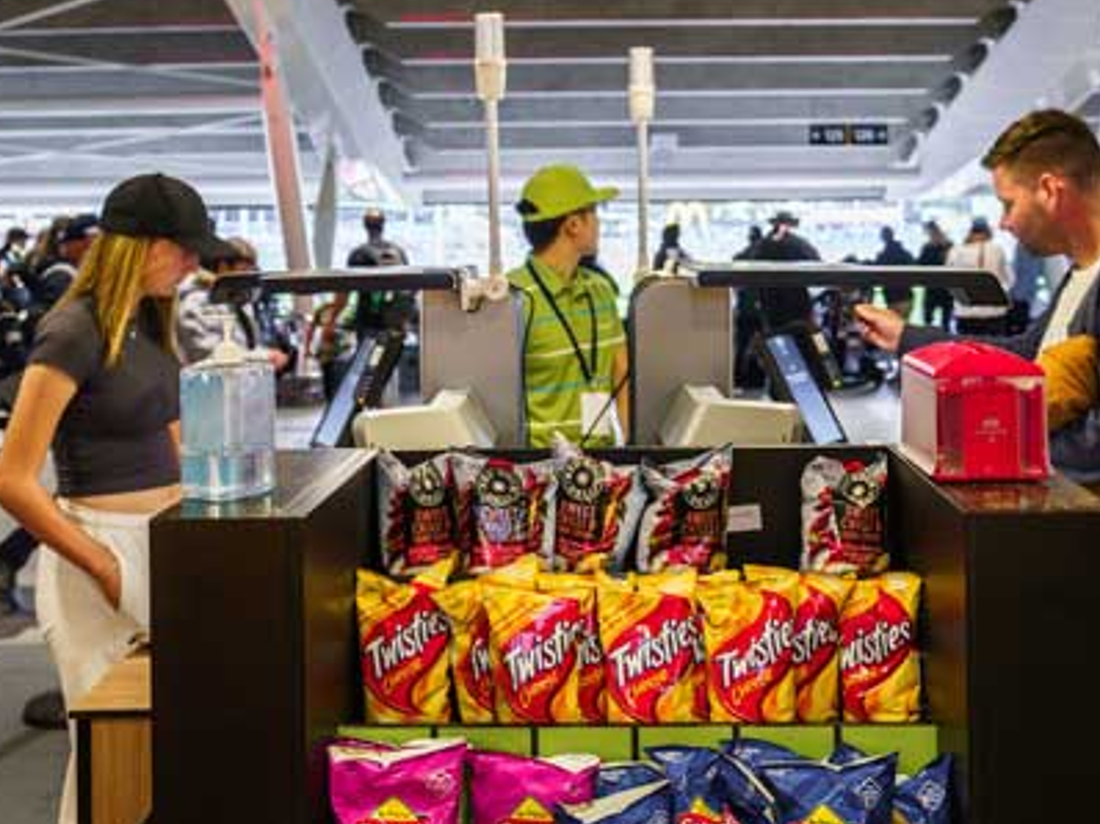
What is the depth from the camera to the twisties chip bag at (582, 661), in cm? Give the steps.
Edge pixels: (567, 573), (580, 723)
Actual size across the view ≈ 17.9 cm
Apparent size = sqrt((580 - 567)^2 + (723 - 573)^2) = 151 px
Focal length ≈ 1430 px
Distance from the camera = focal length * actual size / apparent size = 1430 * 17.9 / 151 = 169.5 cm
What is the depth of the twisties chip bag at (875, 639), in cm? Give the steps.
Edge pixels: (879, 575), (879, 724)
Actual size across the view ≈ 17.6 cm
Apparent size = 724 - 575 = 149 px
Distance from the camera = focal length * actual size / apparent size = 1430 * 17.6 / 149 = 168.9 cm
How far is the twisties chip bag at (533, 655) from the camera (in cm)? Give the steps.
Edge pixels: (535, 587), (535, 725)
Actual size across the view ≈ 16.1 cm
Apparent size = 725 - 587 = 138 px
Distance from the camera = focal length * actual size / apparent size = 1430 * 16.1 / 138 = 166.8 cm
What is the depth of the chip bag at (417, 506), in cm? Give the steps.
Edge pixels: (438, 453), (440, 576)
Actual size across the view ≈ 16.6 cm
Apparent size = sqrt((440 - 438)^2 + (576 - 453)^2) = 123 px
Distance from the camera = focal length * actual size / apparent size = 1430 * 16.6 / 123 = 193.0 cm
